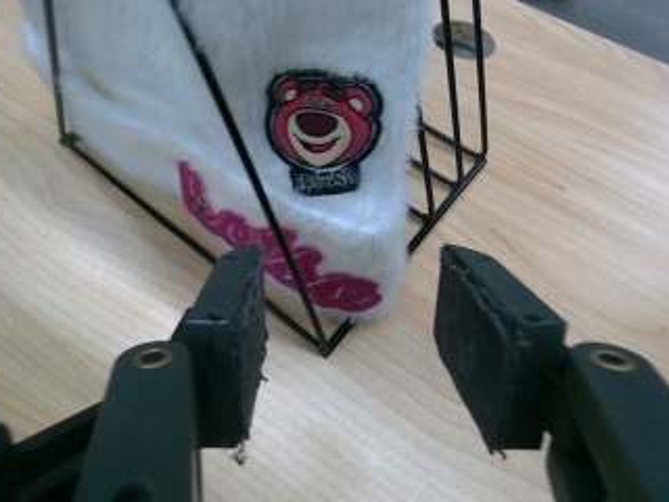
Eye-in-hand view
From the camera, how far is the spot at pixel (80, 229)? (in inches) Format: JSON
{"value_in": 9}
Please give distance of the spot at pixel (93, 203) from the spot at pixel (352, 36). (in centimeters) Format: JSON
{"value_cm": 17}
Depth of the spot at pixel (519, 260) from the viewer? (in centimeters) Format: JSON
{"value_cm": 25}
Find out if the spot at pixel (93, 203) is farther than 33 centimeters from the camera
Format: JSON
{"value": false}
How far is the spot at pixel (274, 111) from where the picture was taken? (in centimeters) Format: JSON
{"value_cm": 14}
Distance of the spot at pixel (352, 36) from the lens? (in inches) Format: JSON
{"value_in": 5}
